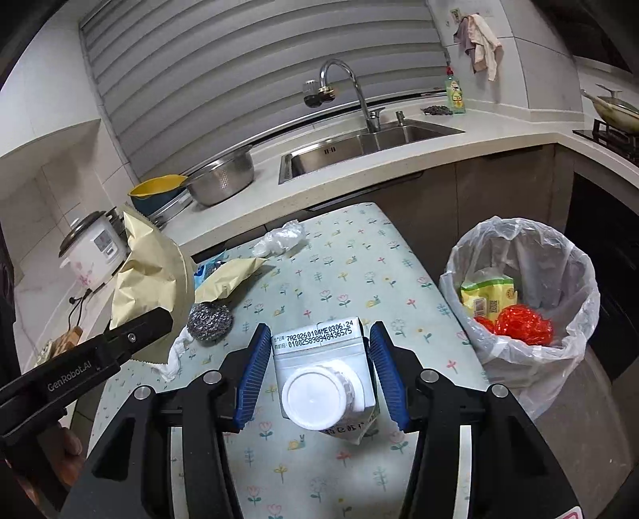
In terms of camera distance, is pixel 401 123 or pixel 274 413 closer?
pixel 274 413

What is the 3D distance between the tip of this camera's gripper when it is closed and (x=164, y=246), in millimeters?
139

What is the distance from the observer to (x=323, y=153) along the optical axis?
93.5 cm

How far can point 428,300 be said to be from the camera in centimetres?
28.0

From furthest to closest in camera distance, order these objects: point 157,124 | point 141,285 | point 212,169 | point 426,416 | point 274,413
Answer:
point 157,124 → point 212,169 → point 274,413 → point 141,285 → point 426,416

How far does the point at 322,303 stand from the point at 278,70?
1.013 m

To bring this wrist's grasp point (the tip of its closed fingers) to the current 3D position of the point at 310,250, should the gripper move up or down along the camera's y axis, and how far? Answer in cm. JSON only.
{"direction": "up", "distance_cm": 6.9}

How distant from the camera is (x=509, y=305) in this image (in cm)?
32.0

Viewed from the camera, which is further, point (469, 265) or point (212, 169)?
point (212, 169)

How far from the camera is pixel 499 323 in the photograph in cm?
28.8

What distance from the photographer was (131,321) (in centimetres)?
11.4

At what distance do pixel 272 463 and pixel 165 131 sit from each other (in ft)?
4.135

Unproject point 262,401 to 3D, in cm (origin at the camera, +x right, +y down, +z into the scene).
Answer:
(-6.7, 15.3, 25.0)

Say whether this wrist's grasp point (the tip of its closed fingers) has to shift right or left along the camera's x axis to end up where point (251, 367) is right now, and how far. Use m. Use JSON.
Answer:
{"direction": "left", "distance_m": 0.027}

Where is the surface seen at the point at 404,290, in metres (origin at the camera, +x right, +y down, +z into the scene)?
(0.108, 0.028, 0.307)

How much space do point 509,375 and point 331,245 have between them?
35.1cm

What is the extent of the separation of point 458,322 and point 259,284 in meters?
0.322

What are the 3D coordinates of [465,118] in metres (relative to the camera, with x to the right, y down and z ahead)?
(0.557, -0.578, 0.705)

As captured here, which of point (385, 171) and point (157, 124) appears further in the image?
point (157, 124)

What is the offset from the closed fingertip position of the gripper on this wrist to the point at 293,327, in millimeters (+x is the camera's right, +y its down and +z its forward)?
(-38, 42, 194)

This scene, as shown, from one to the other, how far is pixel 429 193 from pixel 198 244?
59.9 centimetres

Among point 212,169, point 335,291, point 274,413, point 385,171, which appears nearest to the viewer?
point 274,413

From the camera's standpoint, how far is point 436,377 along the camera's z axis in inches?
2.84

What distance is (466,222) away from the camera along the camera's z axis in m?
0.640

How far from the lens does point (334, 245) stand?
0.439 meters

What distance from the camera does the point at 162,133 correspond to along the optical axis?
0.853m

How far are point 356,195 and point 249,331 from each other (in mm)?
377
